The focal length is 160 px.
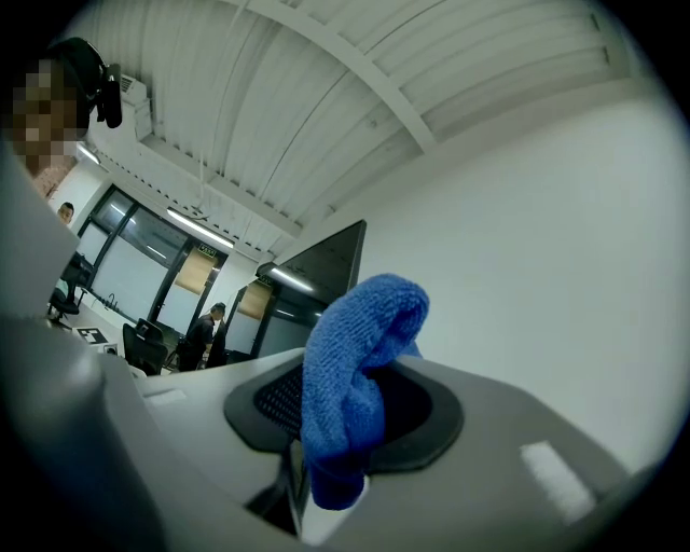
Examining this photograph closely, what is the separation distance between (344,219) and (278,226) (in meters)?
1.06

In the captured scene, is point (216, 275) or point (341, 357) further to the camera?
point (216, 275)

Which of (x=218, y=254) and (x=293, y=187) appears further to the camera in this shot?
(x=218, y=254)

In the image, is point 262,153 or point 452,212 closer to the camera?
point 452,212

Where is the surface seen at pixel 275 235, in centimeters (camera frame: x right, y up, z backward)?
(-116.5, 59.9, -254.8)

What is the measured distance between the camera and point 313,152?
1.21 m

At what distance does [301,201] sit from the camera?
1759 mm

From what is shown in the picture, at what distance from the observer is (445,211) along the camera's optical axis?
604mm

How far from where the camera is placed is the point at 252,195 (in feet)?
5.84

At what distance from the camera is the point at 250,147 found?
1.20 meters

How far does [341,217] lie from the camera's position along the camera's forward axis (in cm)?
140.7

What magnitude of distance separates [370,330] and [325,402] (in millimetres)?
41

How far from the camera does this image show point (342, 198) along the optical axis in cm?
160.4

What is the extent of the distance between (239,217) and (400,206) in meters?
2.51

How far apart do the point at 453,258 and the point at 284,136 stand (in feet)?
5.01

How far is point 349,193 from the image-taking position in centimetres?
150.7

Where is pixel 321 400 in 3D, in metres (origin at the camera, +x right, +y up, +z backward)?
(-0.011, -0.058, -0.062)

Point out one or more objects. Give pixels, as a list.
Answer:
- cloth [356,377]
- TV [329,258]
